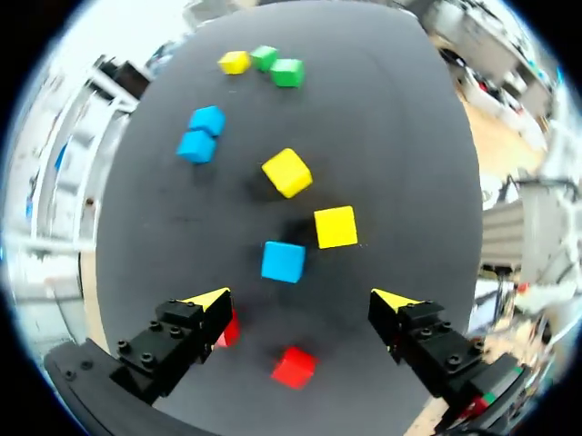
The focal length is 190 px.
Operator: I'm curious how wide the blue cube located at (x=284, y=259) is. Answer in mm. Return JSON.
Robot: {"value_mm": 33}
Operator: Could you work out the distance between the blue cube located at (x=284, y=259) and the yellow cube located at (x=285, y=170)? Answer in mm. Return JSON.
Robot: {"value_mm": 75}
